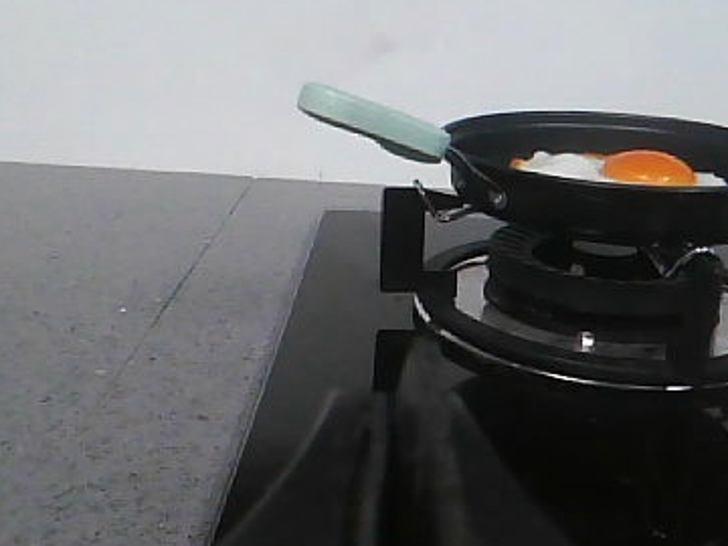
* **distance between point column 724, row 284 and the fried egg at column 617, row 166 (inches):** 3.6
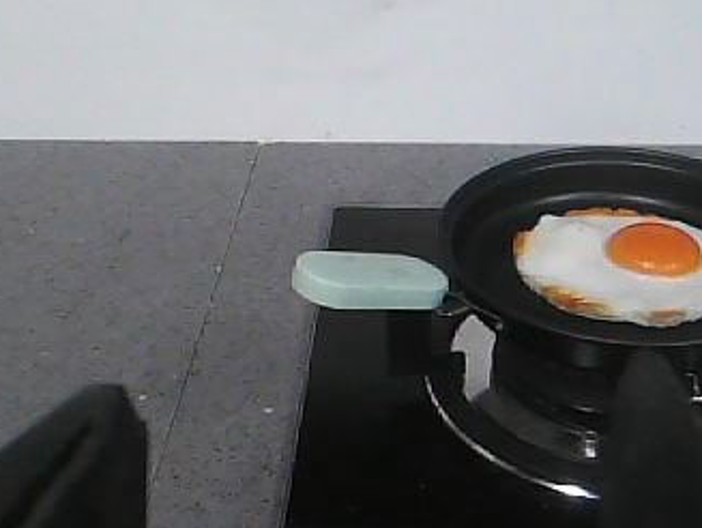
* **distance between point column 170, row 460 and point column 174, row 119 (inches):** 13.2
